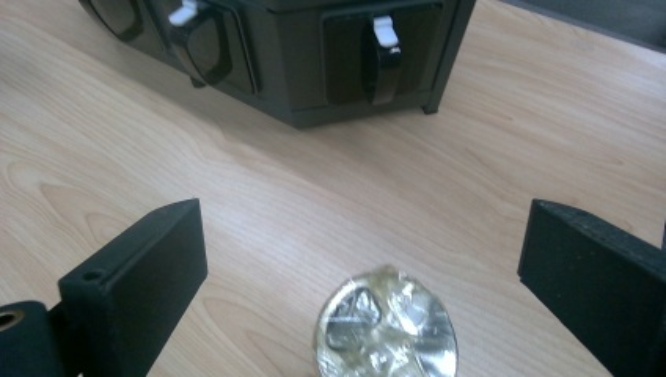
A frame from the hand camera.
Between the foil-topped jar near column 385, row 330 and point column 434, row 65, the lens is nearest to the foil-topped jar near column 385, row 330.
